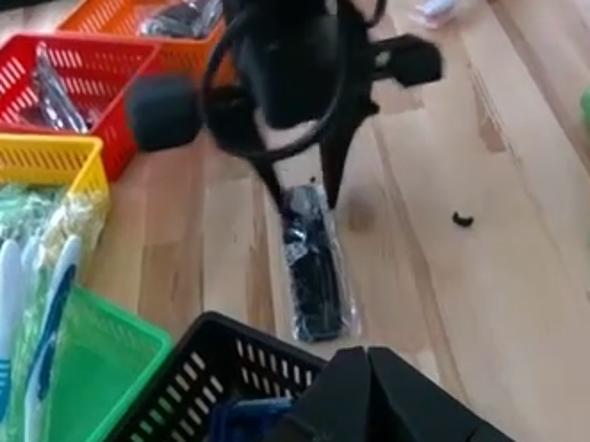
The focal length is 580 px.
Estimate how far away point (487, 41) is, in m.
0.503
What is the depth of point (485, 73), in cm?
47.7
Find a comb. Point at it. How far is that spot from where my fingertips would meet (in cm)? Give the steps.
Where the fingertips would meet: pixel (365, 384), depth: about 11.0 cm
Comb: pixel (312, 270), depth: about 36.0 cm
Ahead = object depth - fingertip depth = 36.0 - 11.0 = 25.0 cm
Right of the fingertips: about -0.9 cm
Down from the fingertips: about -2.7 cm
Straight-line distance = sqrt(ahead^2 + right^2 + down^2) = sqrt(25.0^2 + (-0.9)^2 + (-2.7)^2) = 25.2 cm
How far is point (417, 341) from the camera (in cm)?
33.8
